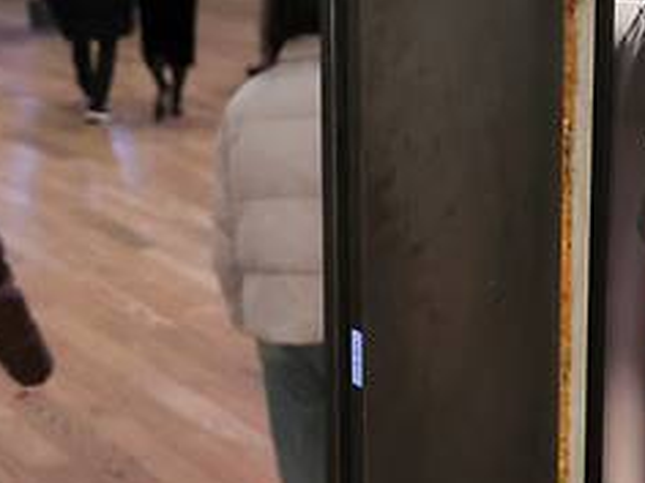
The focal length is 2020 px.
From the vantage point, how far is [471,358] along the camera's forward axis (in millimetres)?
2406

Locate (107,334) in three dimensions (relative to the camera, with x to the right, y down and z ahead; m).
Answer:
(-0.72, 0.31, 6.85)

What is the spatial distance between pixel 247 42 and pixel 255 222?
9113 millimetres

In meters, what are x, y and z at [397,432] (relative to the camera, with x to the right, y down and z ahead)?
(0.09, 0.22, 2.37)

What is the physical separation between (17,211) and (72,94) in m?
2.84

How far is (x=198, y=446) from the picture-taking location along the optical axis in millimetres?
5783

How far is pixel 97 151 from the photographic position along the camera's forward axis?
981 cm

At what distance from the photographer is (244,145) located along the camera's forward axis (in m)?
4.03

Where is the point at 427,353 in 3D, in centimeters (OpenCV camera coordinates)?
(12, 13, 236)

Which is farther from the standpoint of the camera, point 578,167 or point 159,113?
point 159,113

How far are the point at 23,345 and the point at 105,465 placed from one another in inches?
65.9

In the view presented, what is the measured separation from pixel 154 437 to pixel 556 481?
3424 millimetres

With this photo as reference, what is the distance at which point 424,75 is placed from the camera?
2.28m

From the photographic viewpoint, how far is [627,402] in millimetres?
2370

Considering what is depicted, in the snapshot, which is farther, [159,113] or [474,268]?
[159,113]

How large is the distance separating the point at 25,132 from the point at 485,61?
8.11m

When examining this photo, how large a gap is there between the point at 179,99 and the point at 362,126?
8503 mm

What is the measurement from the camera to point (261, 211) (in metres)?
4.03

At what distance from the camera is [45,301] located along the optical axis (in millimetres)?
7256

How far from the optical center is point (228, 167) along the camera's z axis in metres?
4.07

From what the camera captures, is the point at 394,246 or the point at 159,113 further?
the point at 159,113
